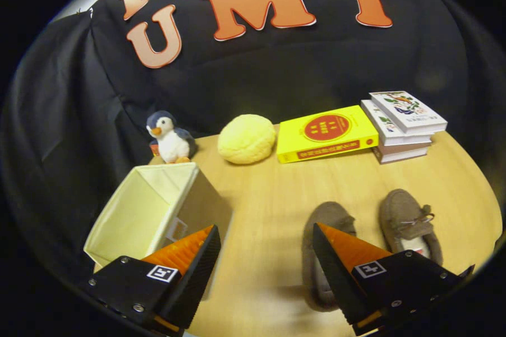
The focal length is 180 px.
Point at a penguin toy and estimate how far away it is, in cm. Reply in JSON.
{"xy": [170, 137], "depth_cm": 54.5}
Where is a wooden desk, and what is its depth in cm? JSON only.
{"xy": [265, 196], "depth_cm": 41.3}
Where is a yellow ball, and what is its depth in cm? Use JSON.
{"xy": [246, 138], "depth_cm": 46.3}
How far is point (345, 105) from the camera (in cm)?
64.2
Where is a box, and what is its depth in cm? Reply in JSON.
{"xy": [147, 207], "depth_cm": 35.4}
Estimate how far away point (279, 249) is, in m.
0.295
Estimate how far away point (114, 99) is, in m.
0.703
